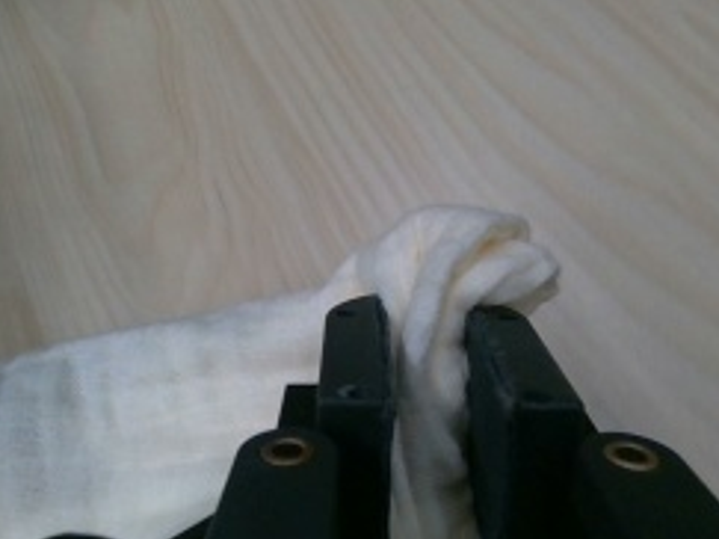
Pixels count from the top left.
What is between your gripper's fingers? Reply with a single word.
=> Cloth
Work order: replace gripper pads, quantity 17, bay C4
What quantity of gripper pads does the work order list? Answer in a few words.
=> 17 gripper pads
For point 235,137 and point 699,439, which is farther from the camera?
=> point 235,137
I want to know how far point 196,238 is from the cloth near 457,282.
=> 10.9cm
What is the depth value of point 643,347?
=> 15.5cm
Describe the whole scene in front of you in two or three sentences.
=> Two black gripper fingers are pinching a bunched-up fold of white fabric, and the rest of it spreads out to the left. Beneath it is a pale surface with a wood-grain pattern. No other objects are in view.
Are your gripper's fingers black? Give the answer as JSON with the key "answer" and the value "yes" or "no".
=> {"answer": "yes"}
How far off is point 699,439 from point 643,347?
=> 2.4cm
